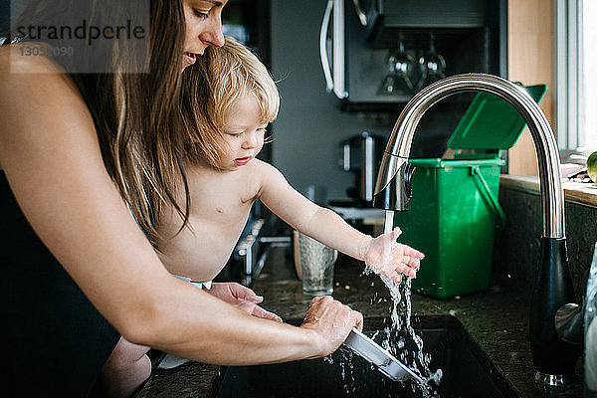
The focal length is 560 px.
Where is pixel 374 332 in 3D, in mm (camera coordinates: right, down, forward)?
(159, 280, 1167)

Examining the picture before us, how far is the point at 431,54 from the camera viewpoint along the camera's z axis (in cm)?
247

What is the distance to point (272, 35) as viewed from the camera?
3.22 metres

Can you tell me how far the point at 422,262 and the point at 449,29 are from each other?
91 centimetres

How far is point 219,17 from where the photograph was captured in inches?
30.7

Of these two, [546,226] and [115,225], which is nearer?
[115,225]

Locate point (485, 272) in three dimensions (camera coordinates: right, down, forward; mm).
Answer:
(446, 175, 1332)

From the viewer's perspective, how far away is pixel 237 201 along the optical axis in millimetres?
1182

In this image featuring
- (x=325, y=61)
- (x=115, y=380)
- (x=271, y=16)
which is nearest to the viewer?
(x=115, y=380)

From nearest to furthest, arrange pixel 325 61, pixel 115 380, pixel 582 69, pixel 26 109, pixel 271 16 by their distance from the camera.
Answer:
pixel 26 109 < pixel 115 380 < pixel 582 69 < pixel 325 61 < pixel 271 16

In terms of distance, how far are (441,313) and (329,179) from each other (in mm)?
2087

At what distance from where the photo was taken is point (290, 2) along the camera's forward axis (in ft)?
10.6

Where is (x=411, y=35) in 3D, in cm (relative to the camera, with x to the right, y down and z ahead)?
(47, -68, 231)

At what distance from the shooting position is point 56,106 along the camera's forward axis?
0.58 meters

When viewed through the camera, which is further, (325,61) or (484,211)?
(325,61)

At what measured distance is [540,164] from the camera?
819mm

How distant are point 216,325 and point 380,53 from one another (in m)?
2.44

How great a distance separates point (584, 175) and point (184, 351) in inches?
39.7

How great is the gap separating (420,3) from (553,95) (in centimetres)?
53

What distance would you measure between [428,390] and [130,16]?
865 millimetres

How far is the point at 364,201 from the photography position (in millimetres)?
2922

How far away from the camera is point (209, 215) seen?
1.16 meters

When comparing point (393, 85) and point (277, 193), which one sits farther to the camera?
point (393, 85)
